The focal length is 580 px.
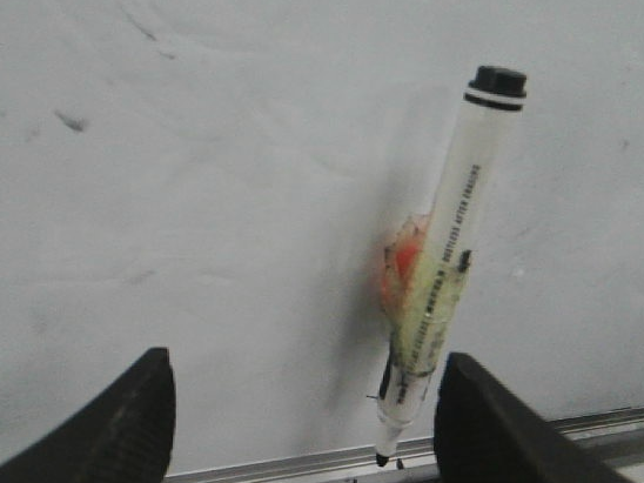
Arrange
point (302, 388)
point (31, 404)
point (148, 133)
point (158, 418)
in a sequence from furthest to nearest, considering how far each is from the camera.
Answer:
point (302, 388) → point (31, 404) → point (148, 133) → point (158, 418)

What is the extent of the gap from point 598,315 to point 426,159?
122 mm

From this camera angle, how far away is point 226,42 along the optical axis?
0.139m

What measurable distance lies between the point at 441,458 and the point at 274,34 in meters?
0.103

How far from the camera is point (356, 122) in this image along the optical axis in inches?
6.38

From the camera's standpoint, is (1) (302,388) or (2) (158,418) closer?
(2) (158,418)

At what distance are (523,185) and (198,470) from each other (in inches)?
5.79

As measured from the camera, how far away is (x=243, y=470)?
0.209 meters

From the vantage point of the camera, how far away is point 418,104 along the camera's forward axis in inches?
6.57

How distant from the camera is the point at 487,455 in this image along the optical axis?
89mm

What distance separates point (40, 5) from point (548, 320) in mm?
205

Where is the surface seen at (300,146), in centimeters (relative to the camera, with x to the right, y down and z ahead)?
(-0.6, -2.6, 15.9)

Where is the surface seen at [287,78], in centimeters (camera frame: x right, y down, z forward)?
(-0.9, -4.2, 14.9)

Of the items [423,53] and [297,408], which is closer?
[423,53]

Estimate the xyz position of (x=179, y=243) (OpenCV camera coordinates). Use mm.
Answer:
(-39, 1, 158)

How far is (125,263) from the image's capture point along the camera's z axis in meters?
0.155

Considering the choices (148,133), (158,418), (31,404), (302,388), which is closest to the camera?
(158,418)

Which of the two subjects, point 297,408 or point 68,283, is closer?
point 68,283

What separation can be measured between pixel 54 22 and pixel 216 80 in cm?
3.7

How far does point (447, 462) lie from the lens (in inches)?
4.19

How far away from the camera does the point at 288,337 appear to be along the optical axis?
0.189m

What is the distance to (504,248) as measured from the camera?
20.7 cm

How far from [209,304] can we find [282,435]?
0.065m
